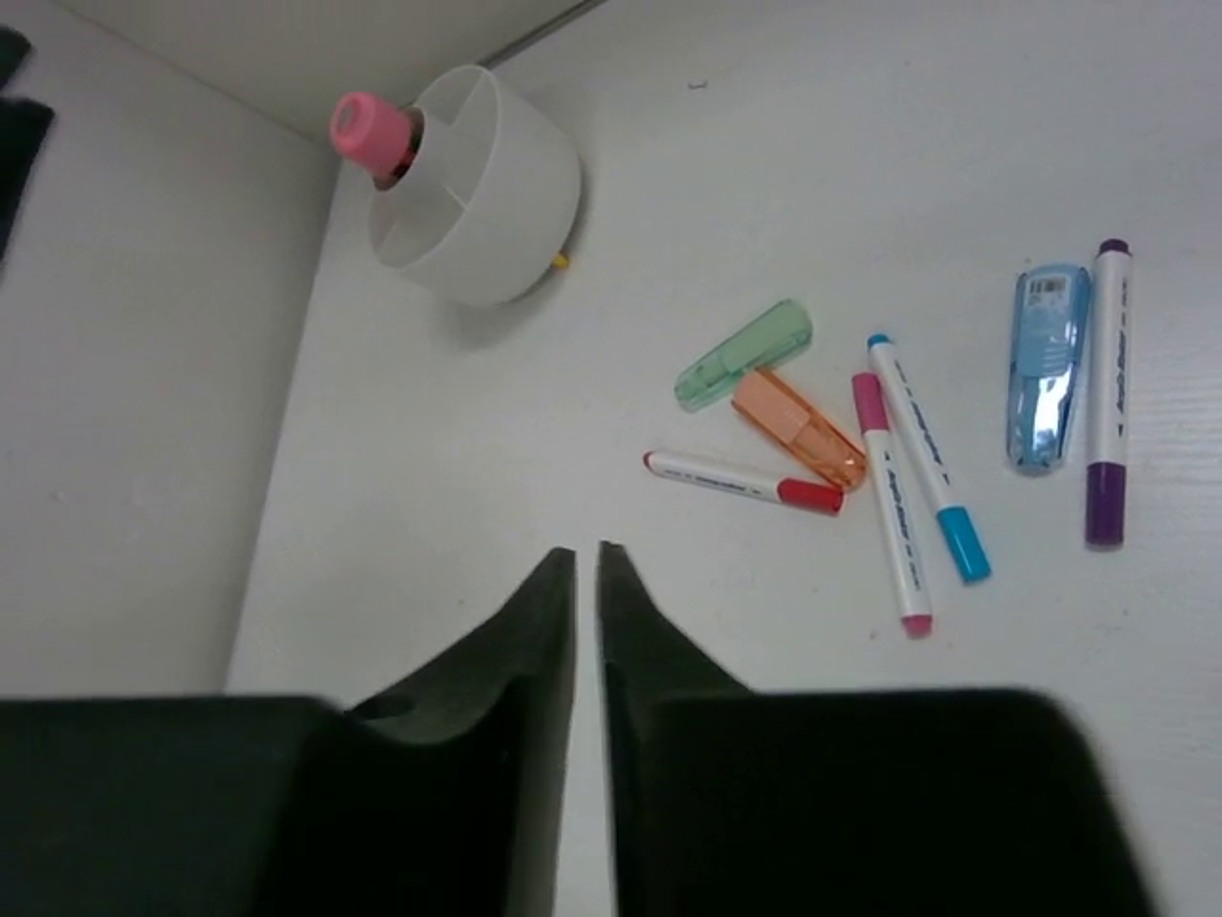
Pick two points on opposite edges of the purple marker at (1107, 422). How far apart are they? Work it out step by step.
Physical span ~ 12.4 cm
Edge pixels: (1104, 545), (1112, 240)
Span in pixels = sqrt((1112 - 1104)**2 + (545 - 240)**2) = 305 px
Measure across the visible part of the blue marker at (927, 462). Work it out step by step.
Physical span ~ 12.3 cm
Edge pixels: (872, 336), (979, 579)
Span in pixels = sqrt((979 - 872)**2 + (579 - 336)**2) = 266 px
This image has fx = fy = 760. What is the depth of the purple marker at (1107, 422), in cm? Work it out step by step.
Distance = focal length * physical span / span in pixels = 760 * 12.4 / 305 = 30.9 cm
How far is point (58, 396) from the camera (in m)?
0.694
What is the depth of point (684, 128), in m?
0.494
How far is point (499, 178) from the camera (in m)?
0.476
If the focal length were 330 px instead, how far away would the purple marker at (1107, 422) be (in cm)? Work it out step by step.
Distance = focal length * physical span / span in pixels = 330 * 12.4 / 305 = 13.4 cm
